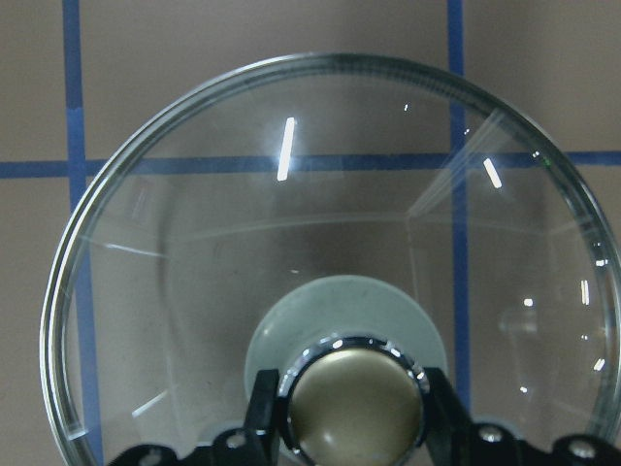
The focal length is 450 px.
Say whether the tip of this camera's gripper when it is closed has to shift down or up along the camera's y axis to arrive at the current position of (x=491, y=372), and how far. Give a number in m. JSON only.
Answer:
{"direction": "down", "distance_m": 0.035}

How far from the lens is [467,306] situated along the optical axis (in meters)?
0.294

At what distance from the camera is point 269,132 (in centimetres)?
27.7

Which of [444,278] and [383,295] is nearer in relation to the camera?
[383,295]

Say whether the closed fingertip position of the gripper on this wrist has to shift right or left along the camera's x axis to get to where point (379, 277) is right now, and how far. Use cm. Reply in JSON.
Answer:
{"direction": "right", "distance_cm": 3.0}

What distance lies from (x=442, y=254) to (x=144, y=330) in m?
0.195

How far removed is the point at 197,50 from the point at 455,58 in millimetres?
162

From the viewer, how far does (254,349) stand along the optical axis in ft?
0.577

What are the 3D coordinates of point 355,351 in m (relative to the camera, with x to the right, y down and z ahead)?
(0.013, 0.038, 0.144)

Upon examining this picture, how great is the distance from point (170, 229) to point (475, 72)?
0.218 meters

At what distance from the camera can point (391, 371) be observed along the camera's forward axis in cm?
14.1

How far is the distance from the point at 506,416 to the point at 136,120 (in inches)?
12.16

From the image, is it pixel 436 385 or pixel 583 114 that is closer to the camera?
pixel 436 385

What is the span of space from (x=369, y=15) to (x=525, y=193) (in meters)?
0.151

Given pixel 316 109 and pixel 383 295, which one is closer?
pixel 383 295

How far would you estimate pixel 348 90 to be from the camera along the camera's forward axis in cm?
28.1

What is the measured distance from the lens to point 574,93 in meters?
0.296

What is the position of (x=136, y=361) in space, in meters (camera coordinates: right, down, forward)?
(-0.112, 0.081, 0.281)

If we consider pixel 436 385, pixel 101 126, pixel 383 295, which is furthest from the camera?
pixel 101 126

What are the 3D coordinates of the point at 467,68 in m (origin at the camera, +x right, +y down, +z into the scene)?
(0.098, -0.105, 0.289)

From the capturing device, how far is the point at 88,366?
280mm

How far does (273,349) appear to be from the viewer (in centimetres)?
17.2

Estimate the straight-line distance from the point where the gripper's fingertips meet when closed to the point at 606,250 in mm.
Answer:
134

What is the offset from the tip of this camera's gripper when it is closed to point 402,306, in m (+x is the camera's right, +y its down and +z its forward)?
(0.024, -0.028, 0.022)

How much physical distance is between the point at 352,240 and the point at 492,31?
16.1cm

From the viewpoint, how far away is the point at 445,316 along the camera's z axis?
0.293 meters

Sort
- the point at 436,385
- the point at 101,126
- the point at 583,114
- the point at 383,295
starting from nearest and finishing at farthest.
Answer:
the point at 436,385 → the point at 383,295 → the point at 101,126 → the point at 583,114
